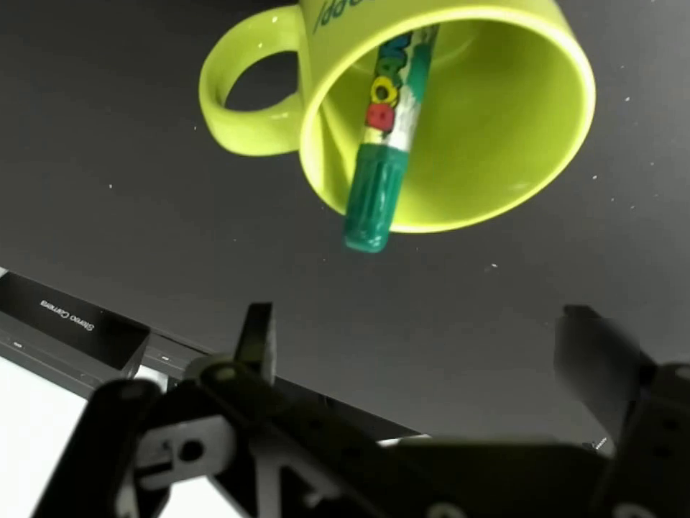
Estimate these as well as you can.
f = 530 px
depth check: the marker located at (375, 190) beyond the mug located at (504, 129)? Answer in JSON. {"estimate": false}
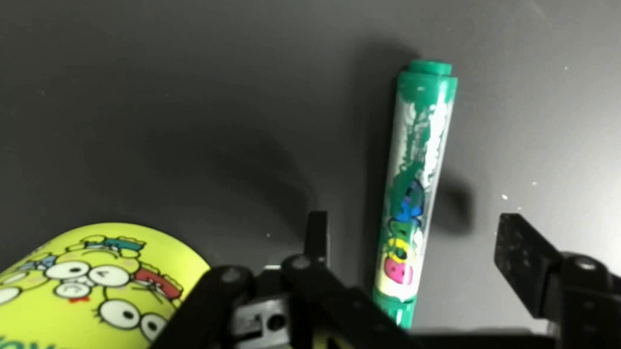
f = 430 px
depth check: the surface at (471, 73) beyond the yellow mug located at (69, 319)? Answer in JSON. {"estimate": true}
